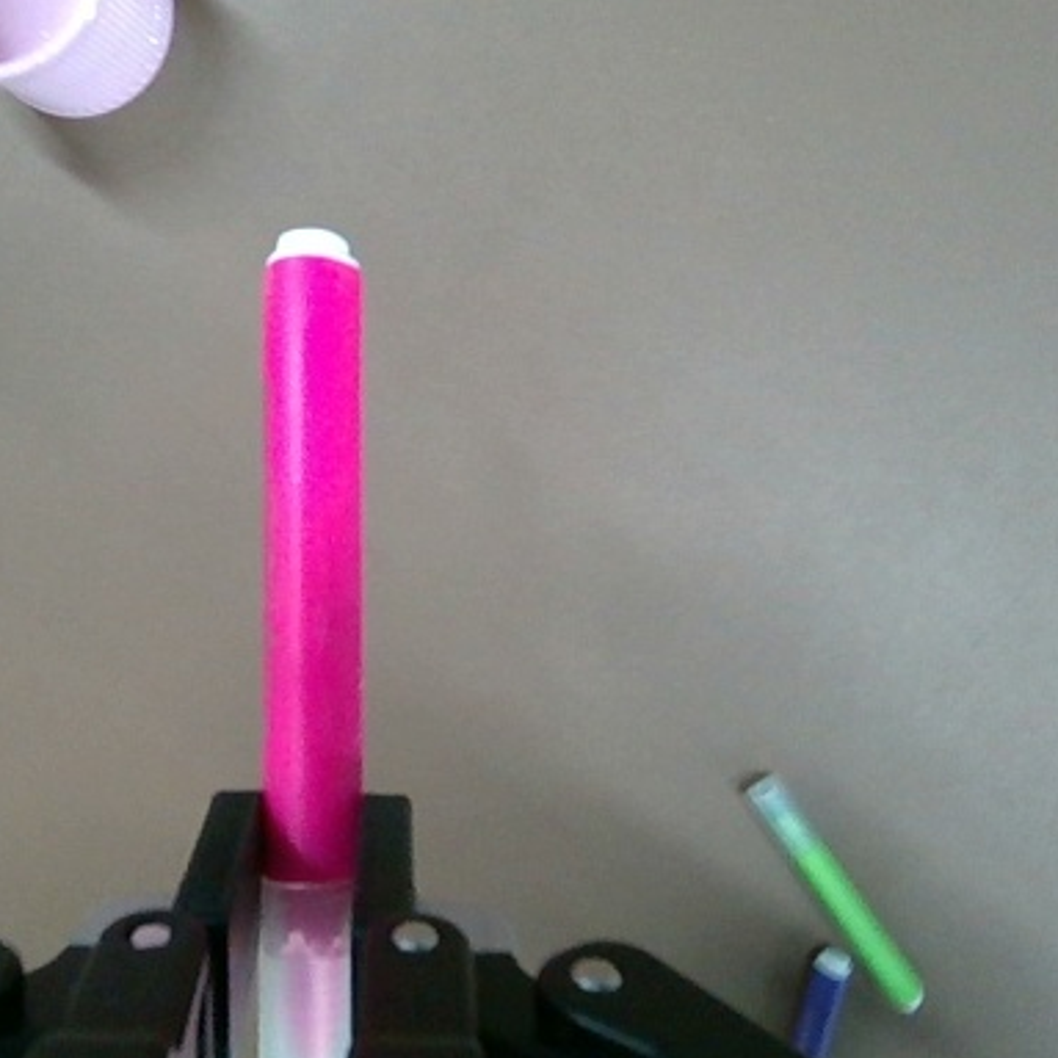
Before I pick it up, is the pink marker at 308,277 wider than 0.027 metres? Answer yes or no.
no

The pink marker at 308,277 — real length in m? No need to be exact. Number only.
0.09

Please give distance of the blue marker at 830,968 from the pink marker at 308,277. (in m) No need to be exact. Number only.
0.47

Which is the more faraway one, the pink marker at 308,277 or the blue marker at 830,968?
blue marker

